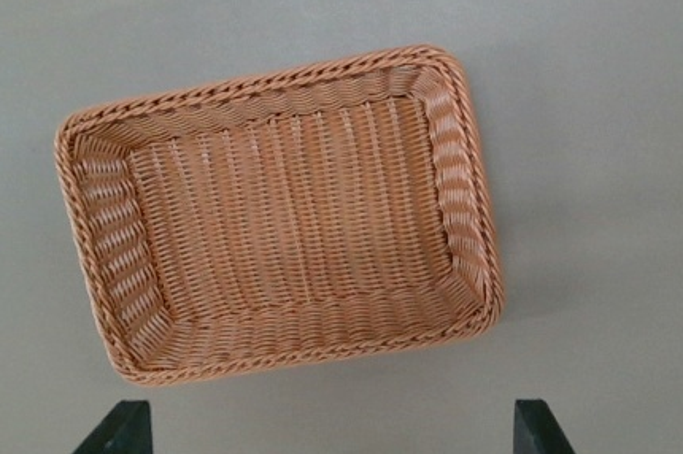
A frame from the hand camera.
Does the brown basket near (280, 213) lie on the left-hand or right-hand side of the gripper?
left
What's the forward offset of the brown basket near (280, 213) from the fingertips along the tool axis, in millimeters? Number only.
404
